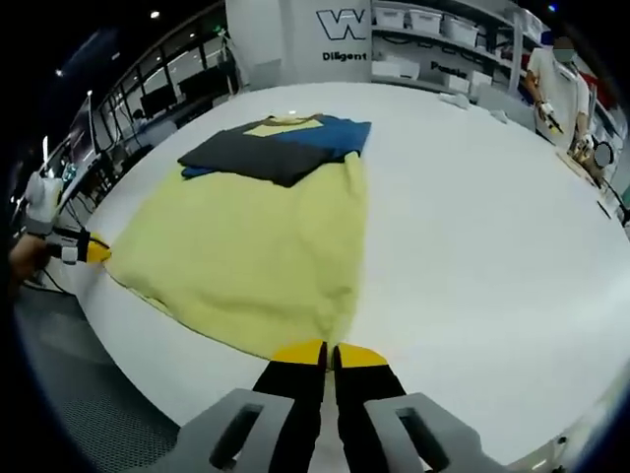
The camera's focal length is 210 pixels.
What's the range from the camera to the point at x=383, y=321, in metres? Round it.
Approx. 0.13 m.
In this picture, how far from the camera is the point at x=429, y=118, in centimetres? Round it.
Approx. 39 cm.
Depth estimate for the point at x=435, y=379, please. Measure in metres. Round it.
Approx. 0.10 m.
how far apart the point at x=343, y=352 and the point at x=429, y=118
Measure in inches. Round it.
Approx. 21 in.
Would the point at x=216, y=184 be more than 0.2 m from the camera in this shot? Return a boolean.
True
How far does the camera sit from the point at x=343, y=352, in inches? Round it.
Approx. 4 in.
